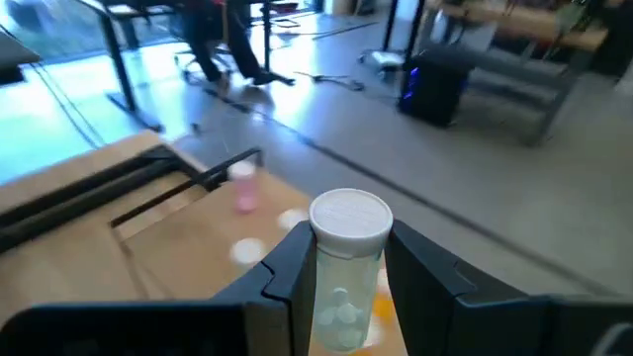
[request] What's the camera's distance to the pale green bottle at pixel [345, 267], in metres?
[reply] ~0.10 metres
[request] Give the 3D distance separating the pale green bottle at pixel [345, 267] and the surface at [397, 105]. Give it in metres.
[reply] ~3.05 metres
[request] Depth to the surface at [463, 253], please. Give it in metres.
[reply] ~1.67 metres
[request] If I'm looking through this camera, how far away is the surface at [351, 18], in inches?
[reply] ~206 inches
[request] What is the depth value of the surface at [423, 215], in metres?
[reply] ~1.87 metres
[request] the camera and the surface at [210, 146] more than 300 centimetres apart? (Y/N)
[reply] N
